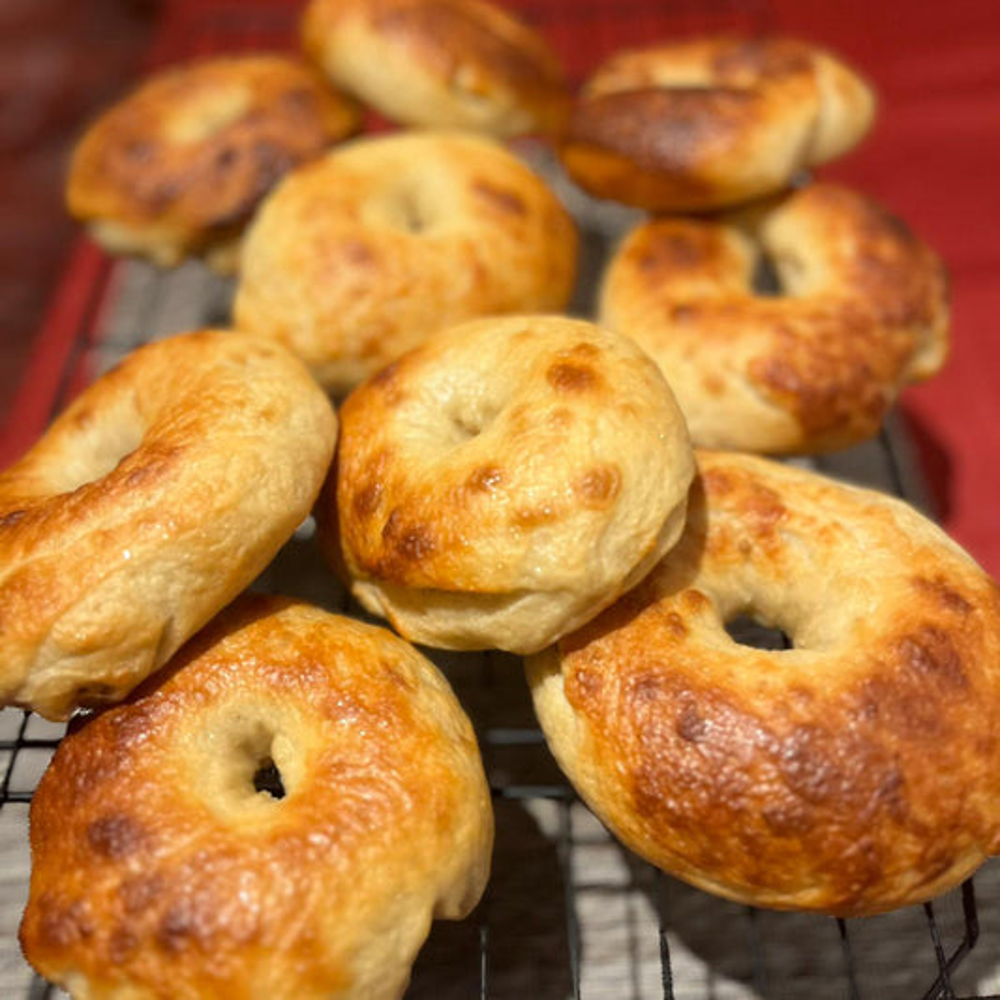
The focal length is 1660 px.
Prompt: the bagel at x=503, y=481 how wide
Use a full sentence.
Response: The bagel at x=503, y=481 is roughly 88 mm across.

